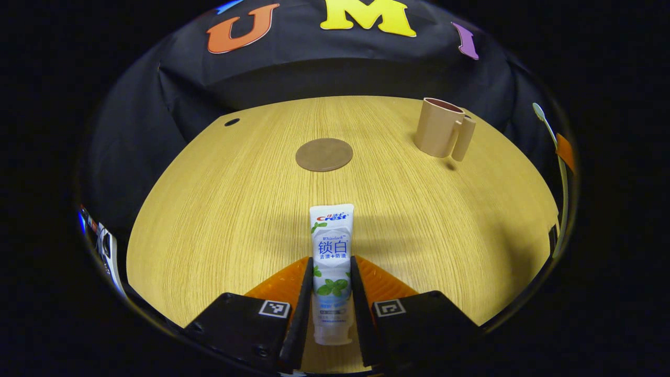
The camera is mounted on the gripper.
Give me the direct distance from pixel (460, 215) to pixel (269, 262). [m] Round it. roughly 0.28 m
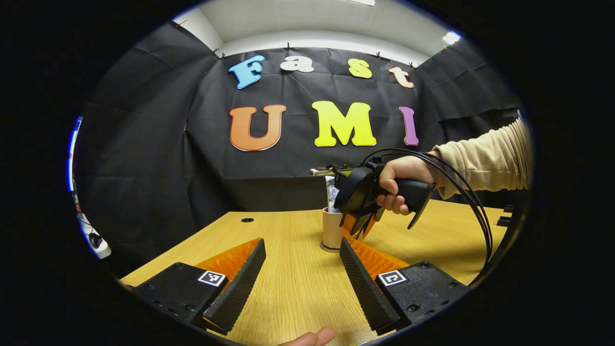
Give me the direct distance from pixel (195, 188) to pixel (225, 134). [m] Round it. roughly 0.34 m
